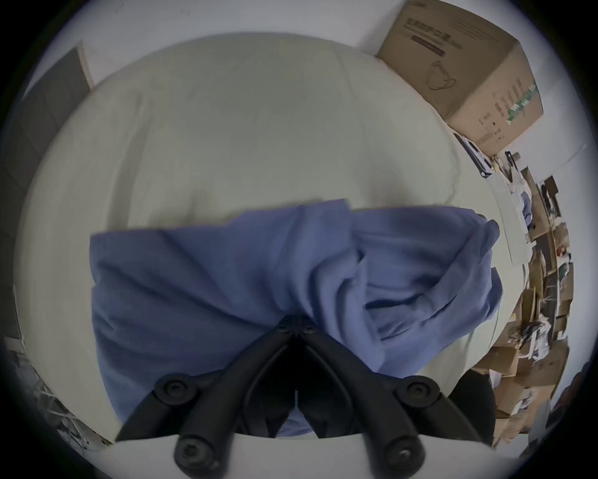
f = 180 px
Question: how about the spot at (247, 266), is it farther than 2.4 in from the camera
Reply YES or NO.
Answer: YES

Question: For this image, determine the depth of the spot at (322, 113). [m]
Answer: 0.190 m

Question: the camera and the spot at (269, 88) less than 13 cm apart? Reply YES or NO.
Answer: NO

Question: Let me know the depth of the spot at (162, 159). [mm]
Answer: 131 mm

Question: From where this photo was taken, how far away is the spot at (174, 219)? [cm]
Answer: 12.0 cm

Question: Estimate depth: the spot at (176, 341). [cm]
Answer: 9.6 cm

